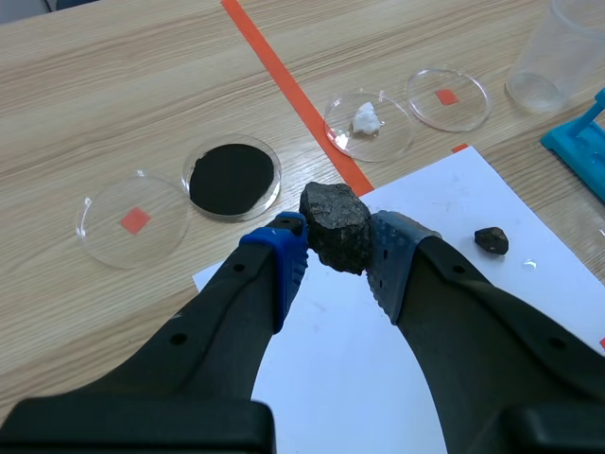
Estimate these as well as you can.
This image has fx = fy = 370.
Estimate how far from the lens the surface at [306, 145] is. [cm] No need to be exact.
36 centimeters
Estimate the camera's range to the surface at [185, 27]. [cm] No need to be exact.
44 centimeters
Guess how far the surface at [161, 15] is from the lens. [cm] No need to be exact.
45 centimeters
